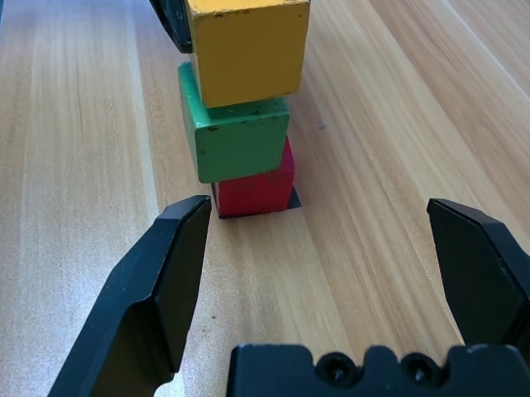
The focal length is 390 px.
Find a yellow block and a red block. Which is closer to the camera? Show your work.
Yellow block: pixel (248, 4), depth: about 11.8 cm
Red block: pixel (257, 194), depth: about 20.6 cm
Compare the depths: 11.8 < 20.6
Answer: yellow block
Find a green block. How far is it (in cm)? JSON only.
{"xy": [237, 140], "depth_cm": 16.3}
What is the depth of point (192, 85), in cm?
16.4
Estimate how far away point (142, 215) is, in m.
0.212
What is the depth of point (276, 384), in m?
0.056
